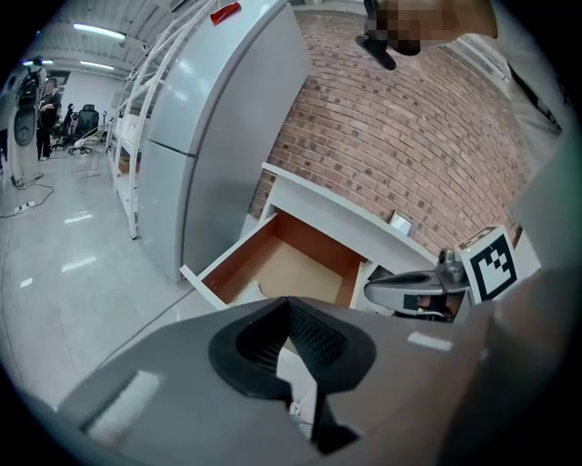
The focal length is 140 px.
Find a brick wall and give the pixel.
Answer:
[409,137]

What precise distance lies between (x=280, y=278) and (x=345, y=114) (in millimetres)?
969

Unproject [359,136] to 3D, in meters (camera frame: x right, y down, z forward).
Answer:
(0.417, -0.569, 0.666)

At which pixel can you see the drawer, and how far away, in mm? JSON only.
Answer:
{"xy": [238, 261], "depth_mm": 341}

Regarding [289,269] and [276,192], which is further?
[289,269]

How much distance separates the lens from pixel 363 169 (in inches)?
28.00

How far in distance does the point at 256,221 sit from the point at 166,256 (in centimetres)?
62.8

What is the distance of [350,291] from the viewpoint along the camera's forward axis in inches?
11.84

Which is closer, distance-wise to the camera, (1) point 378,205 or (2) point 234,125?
(2) point 234,125

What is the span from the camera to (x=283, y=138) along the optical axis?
2.684 ft

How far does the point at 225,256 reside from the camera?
0.279 meters

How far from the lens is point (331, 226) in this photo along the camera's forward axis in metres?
0.317

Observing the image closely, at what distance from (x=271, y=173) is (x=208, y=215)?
0.511 metres

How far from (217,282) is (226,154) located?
0.520 meters

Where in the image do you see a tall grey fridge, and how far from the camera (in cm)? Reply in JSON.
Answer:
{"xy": [219, 119], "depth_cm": 38.3}

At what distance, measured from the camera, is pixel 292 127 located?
2.557 ft

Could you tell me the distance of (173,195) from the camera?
1.371 ft

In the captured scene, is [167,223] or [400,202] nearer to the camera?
[167,223]

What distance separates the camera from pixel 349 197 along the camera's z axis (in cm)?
77.6

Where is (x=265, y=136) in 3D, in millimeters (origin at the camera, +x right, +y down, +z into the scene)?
(-135, -534, 668)
